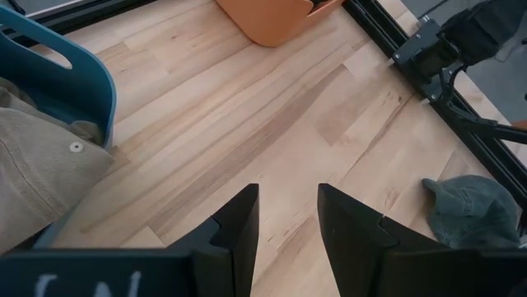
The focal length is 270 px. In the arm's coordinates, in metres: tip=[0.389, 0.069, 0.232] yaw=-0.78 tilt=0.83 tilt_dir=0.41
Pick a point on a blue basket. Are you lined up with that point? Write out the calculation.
Blue basket: pixel (72, 93)
Where the gripper would land if it went straight down: (199, 242)
Error right in the image ≈ -0.154 m
Error up in the image ≈ 0.140 m
Image right, in the arm's axes = (cos(yaw), sin(yaw)) = (cos(-0.78), sin(-0.78)) = (0.711, -0.703)
Image up, in the arm's axes = (-sin(yaw), cos(yaw)) = (0.703, 0.711)
Move = error right × image right + error up × image up = -0.154 × (0.711, -0.703) + 0.140 × (0.703, 0.711) = (-0.011, 0.208) m
New position = tip + move = (0.389, 0.069) + (-0.011, 0.208) = (0.378, 0.277) m
Length of the move = √((-0.011)² + 0.208²) = 0.208 m
Lined up (within 0.02 m)? 0.208 ≥ 0.02, so no
